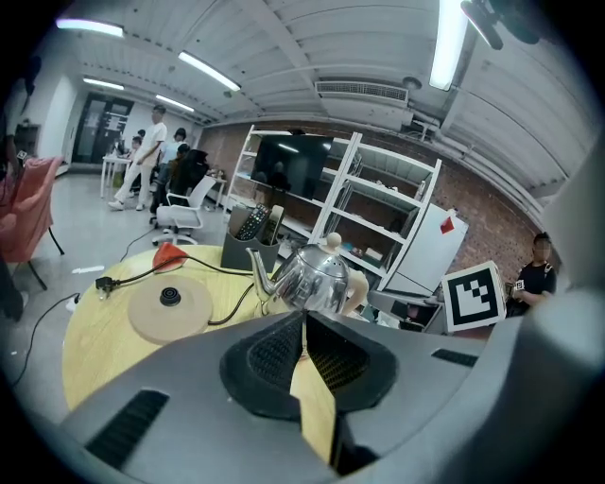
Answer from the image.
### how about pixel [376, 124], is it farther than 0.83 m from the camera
Yes.

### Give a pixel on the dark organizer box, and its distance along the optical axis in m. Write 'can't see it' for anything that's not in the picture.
[233, 253], 0.4 m

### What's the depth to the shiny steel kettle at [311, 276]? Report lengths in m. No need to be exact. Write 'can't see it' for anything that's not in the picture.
0.2 m.

